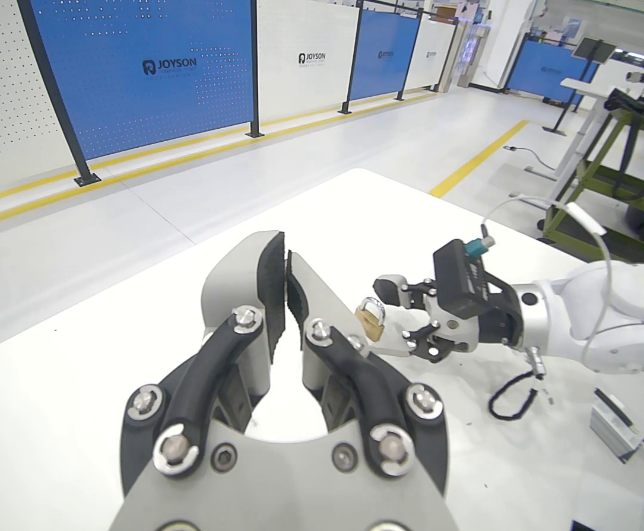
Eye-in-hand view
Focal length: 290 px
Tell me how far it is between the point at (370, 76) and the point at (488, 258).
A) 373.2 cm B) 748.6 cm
A
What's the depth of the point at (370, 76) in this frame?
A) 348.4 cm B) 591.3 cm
A
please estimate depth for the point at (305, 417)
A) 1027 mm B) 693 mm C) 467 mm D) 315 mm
D
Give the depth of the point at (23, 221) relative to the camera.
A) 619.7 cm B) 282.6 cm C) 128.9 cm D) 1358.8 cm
C
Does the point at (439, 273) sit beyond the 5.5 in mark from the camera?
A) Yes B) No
A
